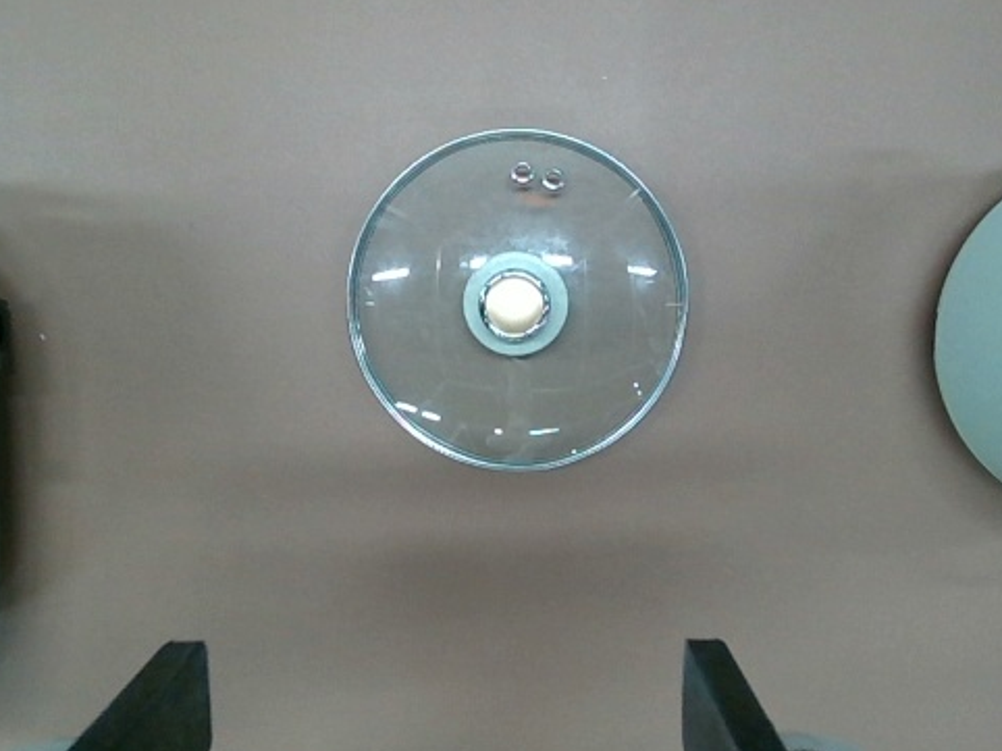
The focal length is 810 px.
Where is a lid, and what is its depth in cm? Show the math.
Pixel: (518, 271)
Edge pixels: (518, 130), (518, 469)
Span in the image = 469 - 130 = 339 px
Real span ≈ 23.9 cm
Distance from the camera = focal length * real span / span in the image = 810 * 23.9 / 339 = 57.1 cm
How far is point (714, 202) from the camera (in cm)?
56.1
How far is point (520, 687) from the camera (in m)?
0.60
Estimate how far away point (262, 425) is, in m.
0.59
